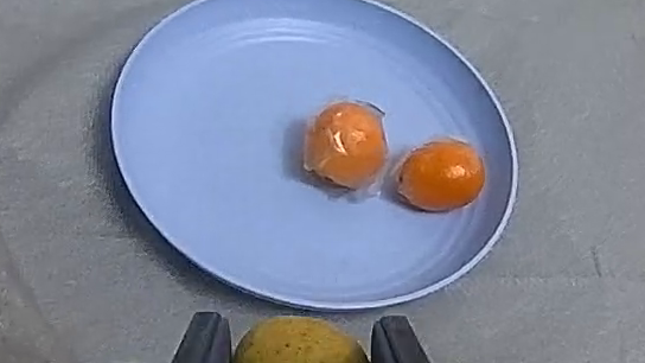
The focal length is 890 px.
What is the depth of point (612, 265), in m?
0.426
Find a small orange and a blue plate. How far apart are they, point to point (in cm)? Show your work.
Small orange: pixel (439, 178), depth ≈ 41.4 cm
Blue plate: pixel (215, 97), depth ≈ 44.6 cm
Difference across the image ≈ 11.6 cm
Depth difference = 44.6 - 41.4 = 3.2 cm
Straight-line distance = √(difference across the image² + depth difference²) = √(11.6² + 3.2²) = 12.0 cm
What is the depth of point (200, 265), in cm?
36.5
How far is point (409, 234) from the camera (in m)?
0.414
